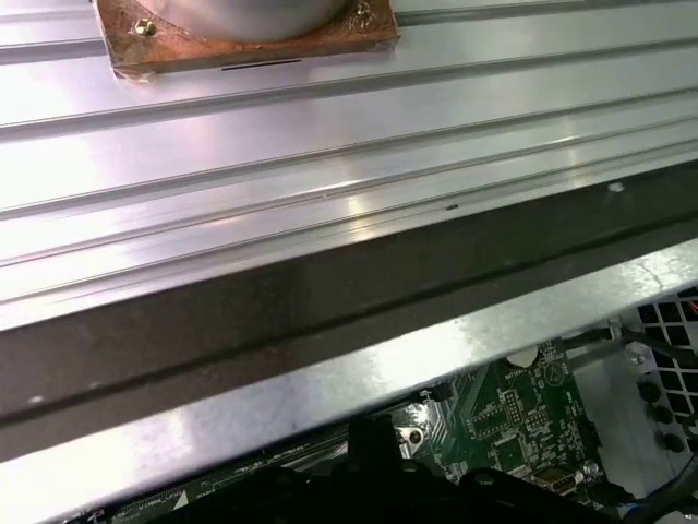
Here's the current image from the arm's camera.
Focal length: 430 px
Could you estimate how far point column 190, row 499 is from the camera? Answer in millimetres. 173 millimetres
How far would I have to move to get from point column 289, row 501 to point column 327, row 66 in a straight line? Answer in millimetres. 225 millimetres
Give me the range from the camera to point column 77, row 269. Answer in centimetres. 19.4 centimetres
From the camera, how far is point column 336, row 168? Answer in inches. 9.3 inches
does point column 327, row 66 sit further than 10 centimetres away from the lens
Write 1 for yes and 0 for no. 1
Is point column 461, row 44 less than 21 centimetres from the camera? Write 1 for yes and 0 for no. 0
